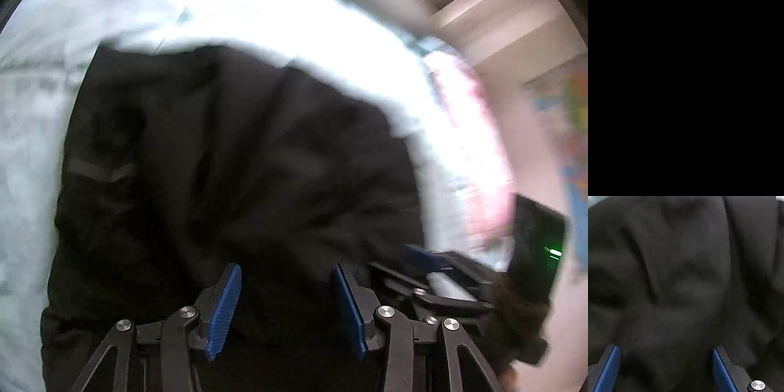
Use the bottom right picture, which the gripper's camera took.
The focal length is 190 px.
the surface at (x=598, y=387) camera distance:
0.072 meters
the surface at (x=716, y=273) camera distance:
0.131 meters
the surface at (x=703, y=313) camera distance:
0.123 meters
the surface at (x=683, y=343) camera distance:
0.117 meters
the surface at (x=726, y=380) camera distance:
0.087 meters
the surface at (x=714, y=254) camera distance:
0.135 meters
